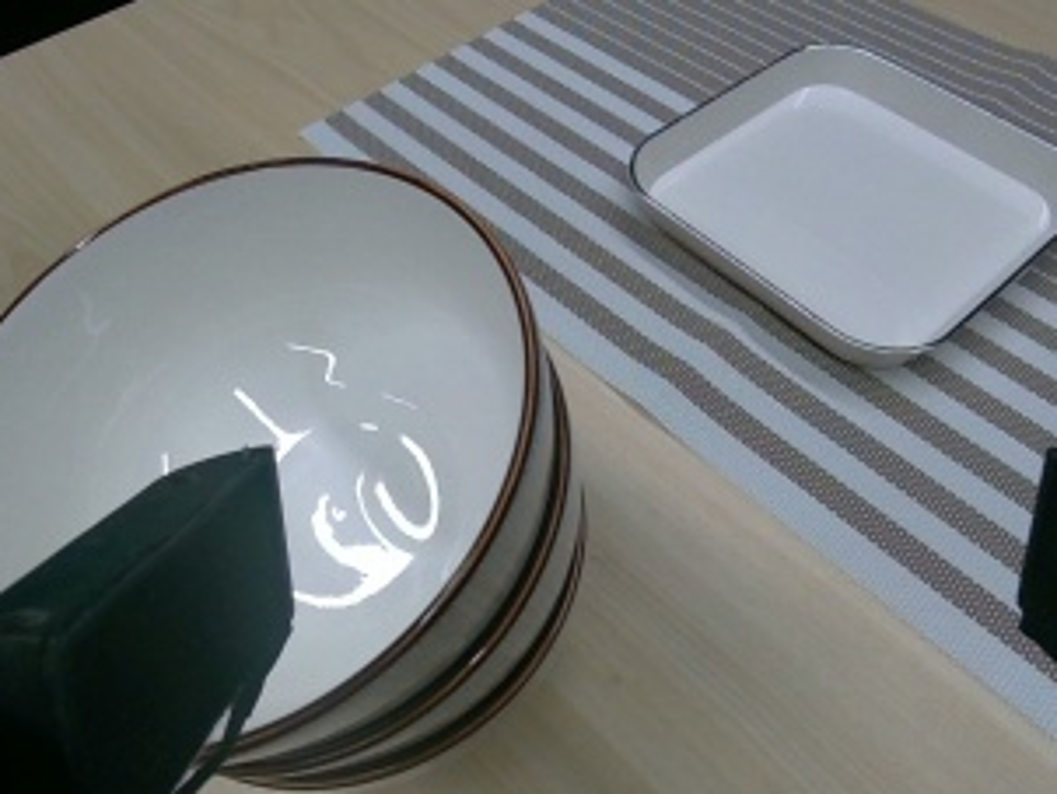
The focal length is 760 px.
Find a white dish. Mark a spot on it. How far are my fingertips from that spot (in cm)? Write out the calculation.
Where the fingertips would meet: pixel (647, 463), depth ≈ 11.2 cm
White dish: pixel (862, 197), depth ≈ 33.1 cm
Forward = object depth − fingertip depth = 33.1 − 11.2 = 21.9 cm
Right of the fingertips ≈ 11.1 cm
Down from the fingertips ≈ -10.3 cm
Distance = √(forward² + right² + down²) = √(21.9² + 11.1² + (-10.3)²) = 26.6 cm
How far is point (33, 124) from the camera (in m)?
0.375
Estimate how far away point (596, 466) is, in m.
0.262
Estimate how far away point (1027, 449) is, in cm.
26.2
